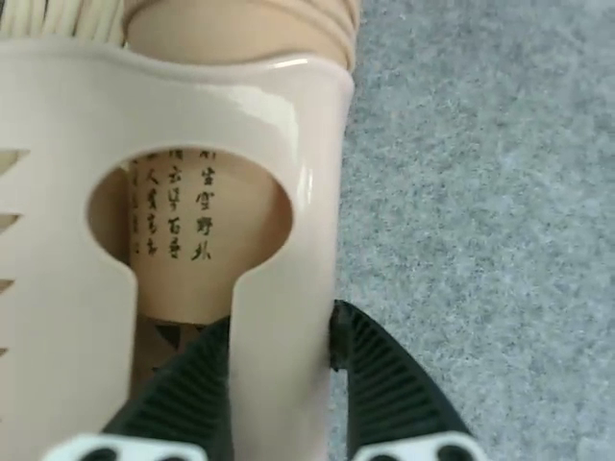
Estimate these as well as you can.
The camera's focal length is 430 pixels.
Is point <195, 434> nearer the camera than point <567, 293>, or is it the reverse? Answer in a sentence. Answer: Of point <195, 434> and point <567, 293>, nearest the camera position is point <195, 434>.
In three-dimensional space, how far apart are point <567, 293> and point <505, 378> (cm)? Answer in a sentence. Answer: The distance of point <567, 293> from point <505, 378> is about 4.3 cm.
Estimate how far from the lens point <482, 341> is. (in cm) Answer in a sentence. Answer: Measured from the camera, point <482, 341> is 17.6 cm away.
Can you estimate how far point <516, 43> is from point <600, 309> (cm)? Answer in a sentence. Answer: The segment joining point <600, 309> and point <516, 43> has a length of 12.0 cm.
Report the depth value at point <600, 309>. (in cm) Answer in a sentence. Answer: Point <600, 309> is at a depth of 17.7 cm.
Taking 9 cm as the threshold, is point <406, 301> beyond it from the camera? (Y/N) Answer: Y.
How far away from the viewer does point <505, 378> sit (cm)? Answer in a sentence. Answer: In camera coordinates, point <505, 378> has a depth of 17.4 cm.
